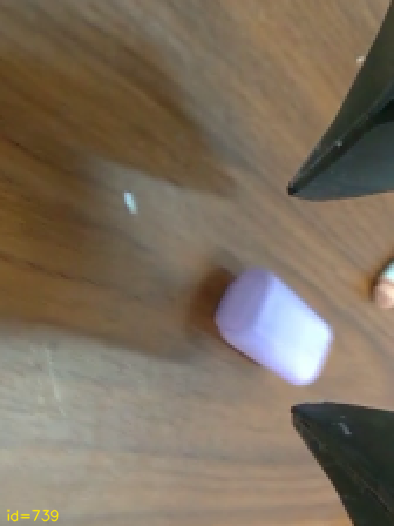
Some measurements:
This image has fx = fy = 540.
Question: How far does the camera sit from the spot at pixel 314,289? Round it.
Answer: 19 cm

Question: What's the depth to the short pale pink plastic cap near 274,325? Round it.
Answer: 15 cm

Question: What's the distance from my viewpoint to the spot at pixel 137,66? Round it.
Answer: 13 cm

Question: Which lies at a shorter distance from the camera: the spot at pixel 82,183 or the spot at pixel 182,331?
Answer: the spot at pixel 82,183

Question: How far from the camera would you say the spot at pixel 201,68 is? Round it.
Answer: 14 cm

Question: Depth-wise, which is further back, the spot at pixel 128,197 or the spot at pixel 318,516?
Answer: the spot at pixel 318,516

